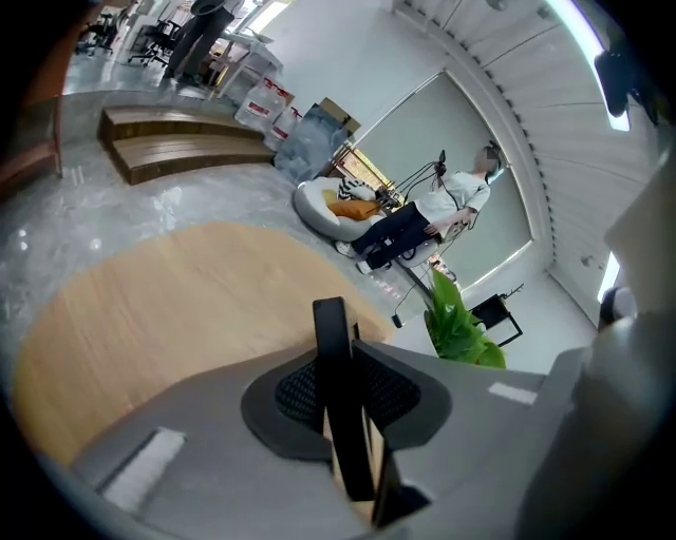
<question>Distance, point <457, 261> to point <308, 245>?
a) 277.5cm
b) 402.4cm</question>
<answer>a) 277.5cm</answer>
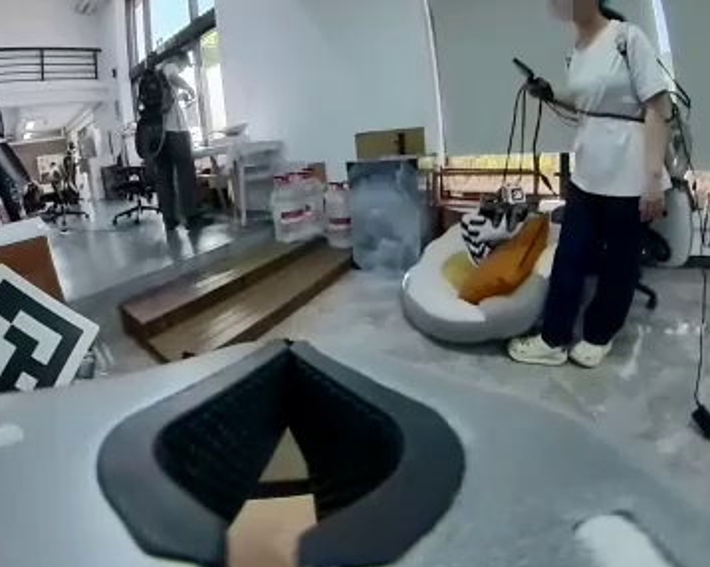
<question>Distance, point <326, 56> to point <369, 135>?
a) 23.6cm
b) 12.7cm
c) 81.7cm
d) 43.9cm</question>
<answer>c) 81.7cm</answer>
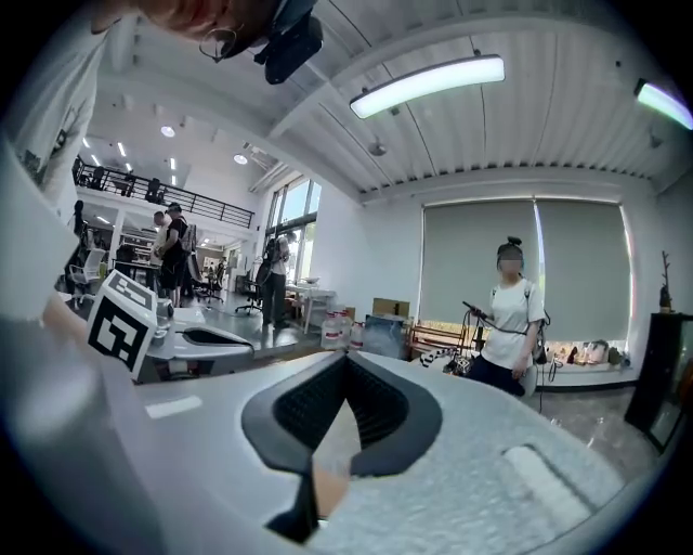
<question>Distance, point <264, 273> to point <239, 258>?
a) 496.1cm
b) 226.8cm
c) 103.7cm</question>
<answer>a) 496.1cm</answer>
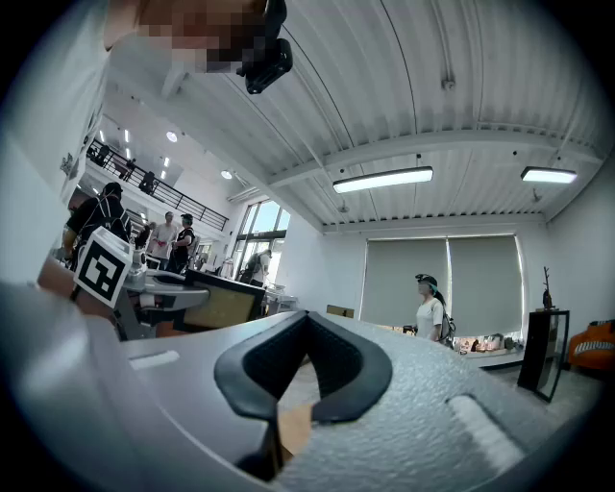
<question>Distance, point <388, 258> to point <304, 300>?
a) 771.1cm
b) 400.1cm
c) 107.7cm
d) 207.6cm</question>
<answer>d) 207.6cm</answer>
